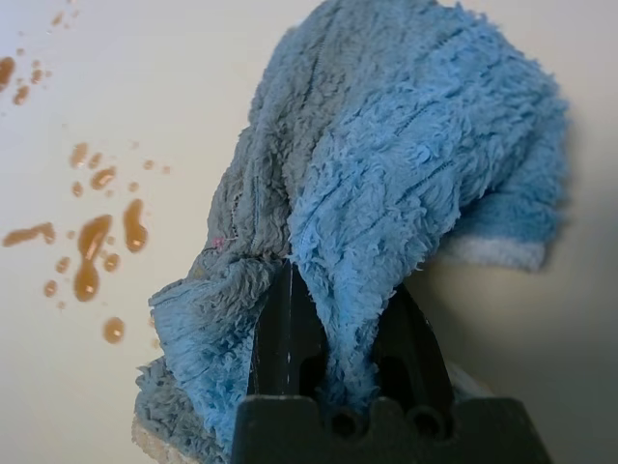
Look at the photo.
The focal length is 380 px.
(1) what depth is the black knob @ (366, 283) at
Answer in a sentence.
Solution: I don't see any black knob in this image.
